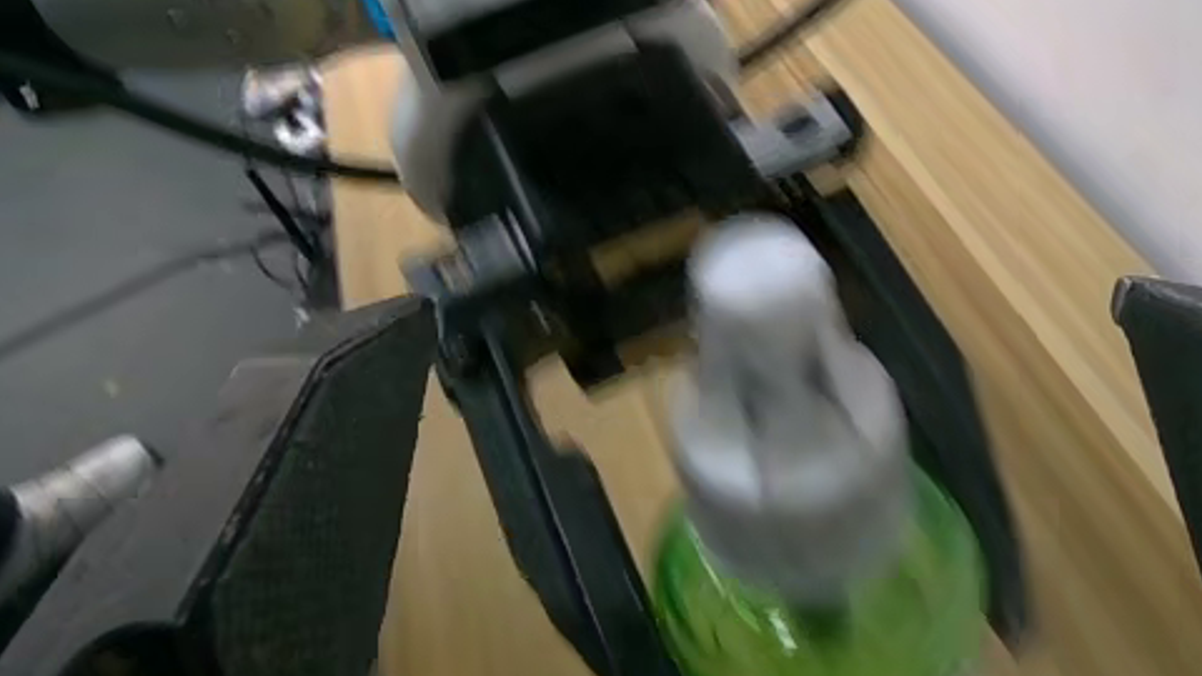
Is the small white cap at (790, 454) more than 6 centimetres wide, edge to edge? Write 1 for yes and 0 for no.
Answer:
0
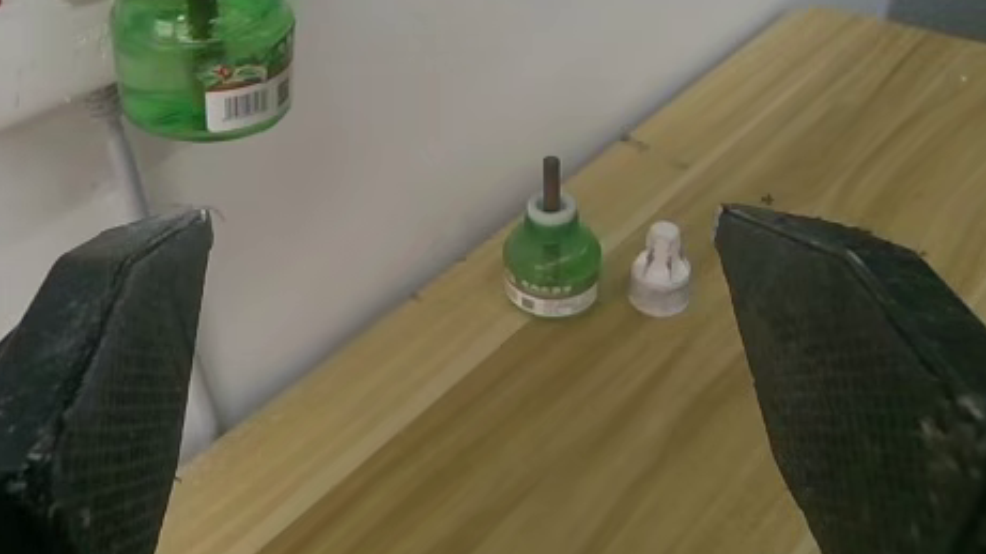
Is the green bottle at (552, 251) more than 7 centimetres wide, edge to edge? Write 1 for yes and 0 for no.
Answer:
0
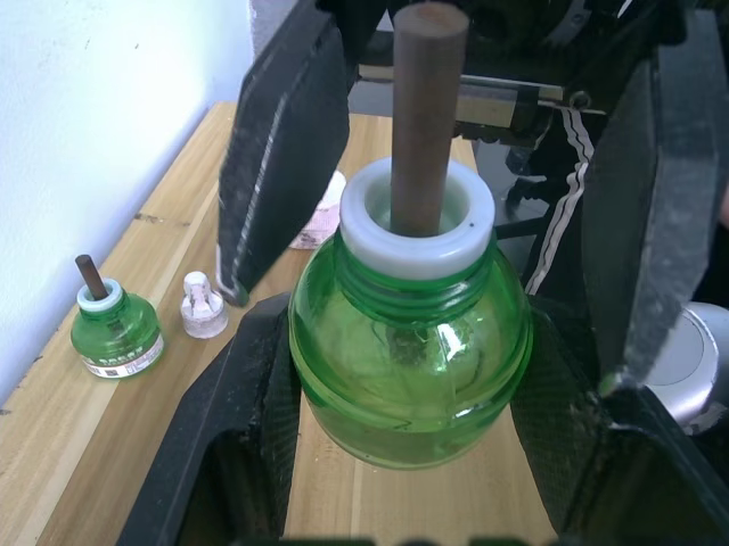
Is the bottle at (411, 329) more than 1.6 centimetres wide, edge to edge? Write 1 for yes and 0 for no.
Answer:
1
